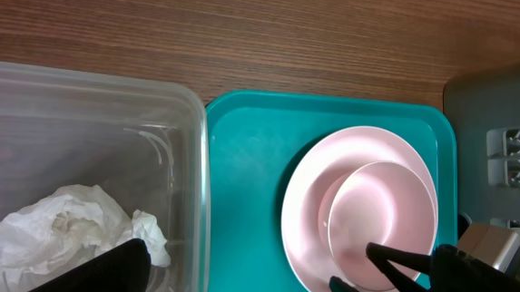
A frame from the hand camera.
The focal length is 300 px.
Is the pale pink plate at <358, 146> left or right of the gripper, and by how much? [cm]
It's 7.3 cm right.
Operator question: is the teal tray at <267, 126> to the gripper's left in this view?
yes
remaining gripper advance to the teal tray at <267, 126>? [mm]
204 mm forward.
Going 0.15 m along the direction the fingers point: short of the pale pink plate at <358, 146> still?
yes
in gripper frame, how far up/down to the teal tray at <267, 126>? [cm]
Shift 3.5 cm down.
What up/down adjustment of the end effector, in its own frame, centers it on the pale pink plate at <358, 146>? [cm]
Move the gripper 6.4 cm down.
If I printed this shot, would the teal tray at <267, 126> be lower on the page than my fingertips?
No.
